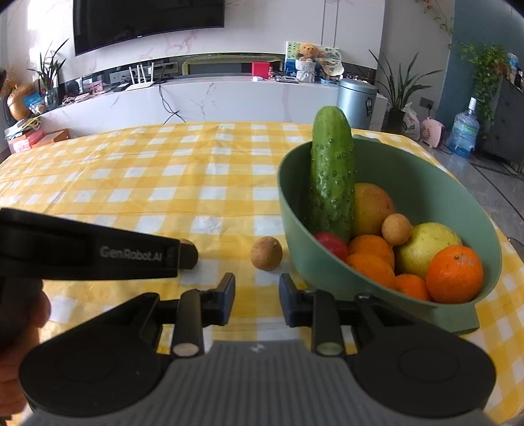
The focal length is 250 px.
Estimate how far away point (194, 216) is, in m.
0.25
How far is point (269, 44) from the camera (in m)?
1.43
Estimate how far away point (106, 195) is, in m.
0.28
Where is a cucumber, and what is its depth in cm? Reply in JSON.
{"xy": [332, 170], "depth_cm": 17.5}
